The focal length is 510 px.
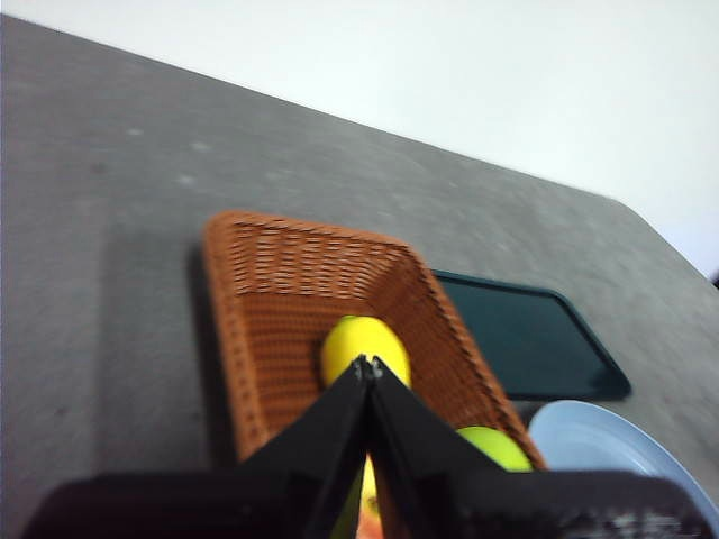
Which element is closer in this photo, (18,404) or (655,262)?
(18,404)

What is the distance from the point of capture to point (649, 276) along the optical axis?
875 mm

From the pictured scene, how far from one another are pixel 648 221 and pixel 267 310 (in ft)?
3.769

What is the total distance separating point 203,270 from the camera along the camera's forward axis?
415 mm

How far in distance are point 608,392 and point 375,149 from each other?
45.5 cm

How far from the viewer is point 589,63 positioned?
0.877 metres

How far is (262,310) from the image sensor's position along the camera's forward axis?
1.309ft

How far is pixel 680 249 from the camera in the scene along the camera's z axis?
1.373 metres

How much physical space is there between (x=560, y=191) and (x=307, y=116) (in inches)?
21.86

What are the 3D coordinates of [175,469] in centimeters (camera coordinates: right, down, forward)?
(-10.7, 11.2, 28.6)

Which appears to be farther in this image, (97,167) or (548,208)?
(548,208)

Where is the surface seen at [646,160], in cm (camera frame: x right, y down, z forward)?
(59.2, -23.5, 109.2)

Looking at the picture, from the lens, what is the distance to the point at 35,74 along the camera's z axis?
0.519m

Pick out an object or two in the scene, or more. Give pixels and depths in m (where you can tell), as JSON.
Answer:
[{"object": "basket", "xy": [320, 316], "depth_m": 0.422}, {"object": "lemon", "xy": [362, 347]}]

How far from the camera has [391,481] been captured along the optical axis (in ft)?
0.303

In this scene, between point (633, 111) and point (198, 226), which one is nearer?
point (198, 226)

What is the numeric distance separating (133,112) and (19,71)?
110 mm

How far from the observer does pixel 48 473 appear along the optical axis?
0.257 meters
